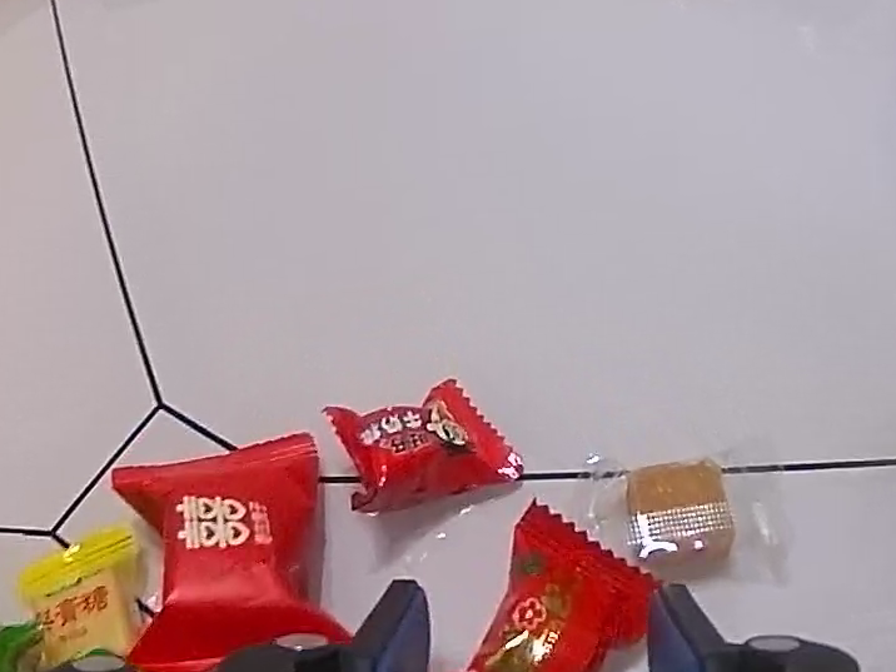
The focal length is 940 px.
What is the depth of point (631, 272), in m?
0.249
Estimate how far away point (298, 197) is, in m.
0.275
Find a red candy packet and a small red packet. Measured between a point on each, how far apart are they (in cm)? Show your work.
Red candy packet: pixel (576, 602), depth ≈ 17.3 cm
Small red packet: pixel (437, 449), depth ≈ 19.8 cm
Difference in the image plane ≈ 4.0 cm
Depth difference = 19.8 - 17.3 = 2.5 cm
Distance = sqrt(difference in the image plane^2 + depth difference^2) = sqrt(4.0^2 + 2.5^2) = 4.7 cm
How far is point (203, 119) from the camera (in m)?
0.305
